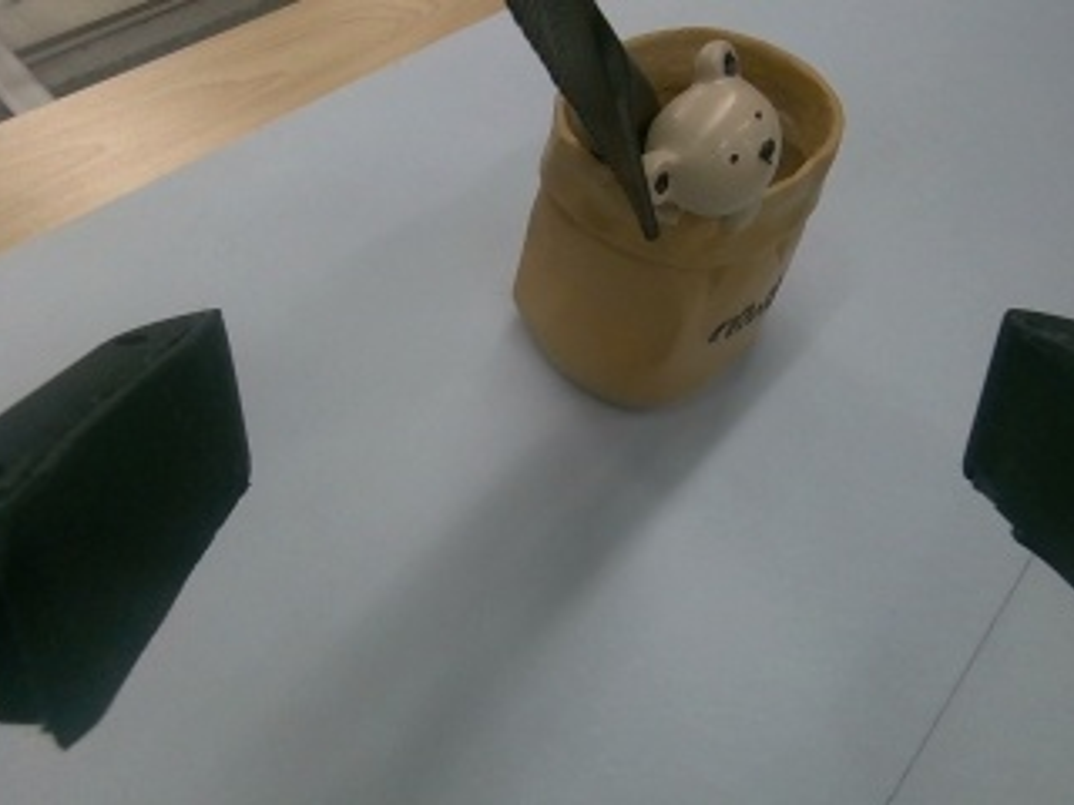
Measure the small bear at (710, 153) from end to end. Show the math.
True size ≈ 2.7 cm
Edges: (680, 209), (749, 85)
Size in pixels = √((749 - 680)² + (209 - 85)²) = 142 px
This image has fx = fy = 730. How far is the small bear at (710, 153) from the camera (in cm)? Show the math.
Depth = focal length · true size / size in pixels = 730 · 2.7 / 142 = 13.9 cm
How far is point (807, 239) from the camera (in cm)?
27.2
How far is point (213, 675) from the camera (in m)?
0.173
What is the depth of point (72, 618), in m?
0.060
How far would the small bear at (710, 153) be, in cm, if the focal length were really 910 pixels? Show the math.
Depth = focal length · true size / size in pixels = 910 · 2.7 / 142 = 17.3 cm
